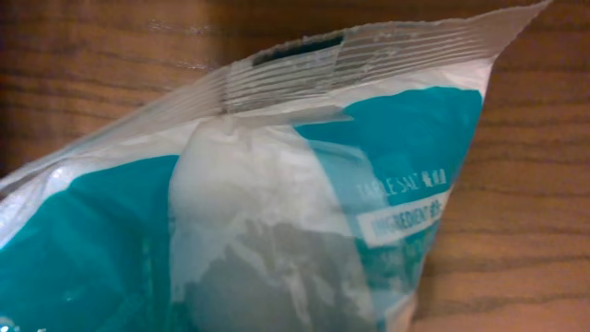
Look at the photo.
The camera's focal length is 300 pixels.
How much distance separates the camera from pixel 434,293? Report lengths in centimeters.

12.2

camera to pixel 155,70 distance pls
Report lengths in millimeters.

98

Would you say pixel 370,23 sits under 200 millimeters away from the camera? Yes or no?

yes

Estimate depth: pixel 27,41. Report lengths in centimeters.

9.8

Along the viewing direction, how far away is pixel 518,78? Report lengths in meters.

0.090

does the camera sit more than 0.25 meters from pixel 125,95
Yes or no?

no

